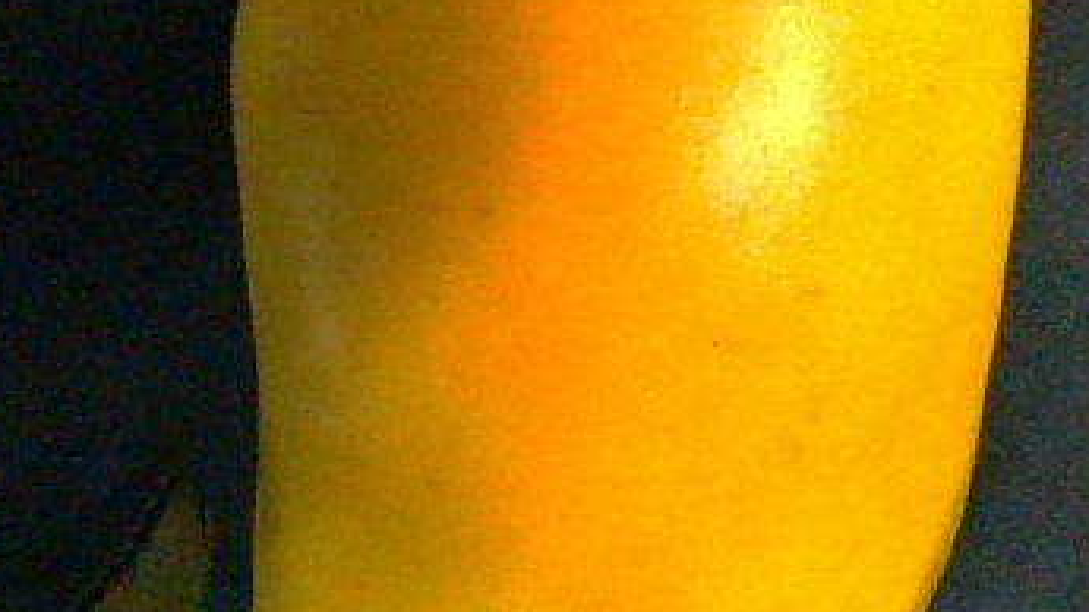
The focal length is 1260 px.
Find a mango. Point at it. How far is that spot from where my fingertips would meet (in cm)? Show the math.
Where the fingertips would meet: at (662, 458), depth ~ 10.0 cm
Mango: at (642, 197), depth ~ 7.6 cm
Forward = object depth - fingertip depth = 7.6 - 10.0 = -2.4 cm
Right of the fingertips ~ -0.3 cm
Down from the fingertips ~ -2.1 cm
Total distance = sqrt(forward**2 + right**2 + down**2) = sqrt((-2.4)**2 + (-0.3)**2 + (-2.1)**2) = 3.2 cm
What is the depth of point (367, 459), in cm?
8.5
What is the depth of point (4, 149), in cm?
14.3
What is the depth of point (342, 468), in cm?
8.7
